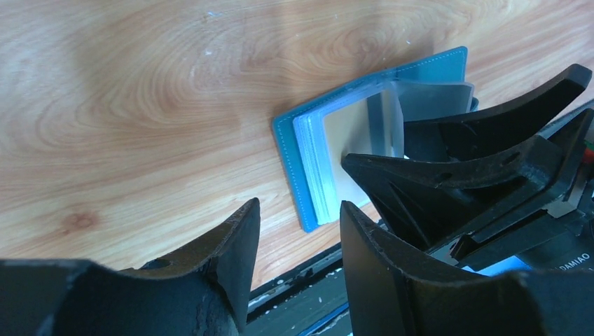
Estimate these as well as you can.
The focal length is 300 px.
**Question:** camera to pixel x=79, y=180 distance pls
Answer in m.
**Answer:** Approximately 0.147 meters.

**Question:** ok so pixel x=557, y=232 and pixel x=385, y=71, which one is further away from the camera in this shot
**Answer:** Pixel x=385, y=71, by depth.

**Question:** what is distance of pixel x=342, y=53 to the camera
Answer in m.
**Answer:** It's roughly 0.197 meters from the lens.

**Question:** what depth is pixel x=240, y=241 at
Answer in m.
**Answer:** About 0.095 meters.

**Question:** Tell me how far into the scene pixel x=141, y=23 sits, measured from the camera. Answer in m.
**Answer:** 0.135 meters from the camera.

